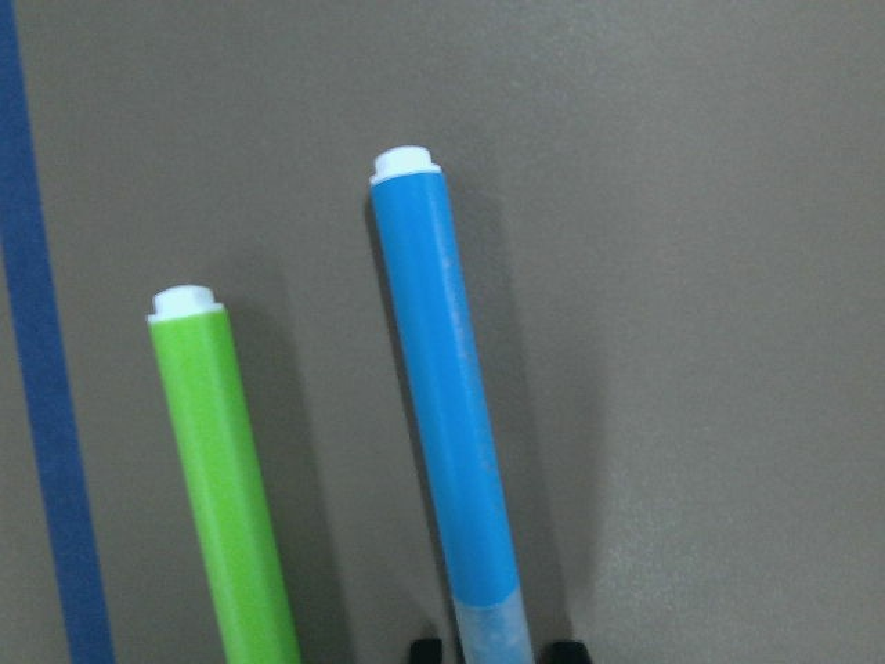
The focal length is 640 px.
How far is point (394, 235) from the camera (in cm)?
13.2
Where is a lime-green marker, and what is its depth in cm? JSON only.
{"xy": [228, 486], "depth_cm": 13.2}
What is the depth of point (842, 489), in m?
0.152
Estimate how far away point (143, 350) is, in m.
0.143
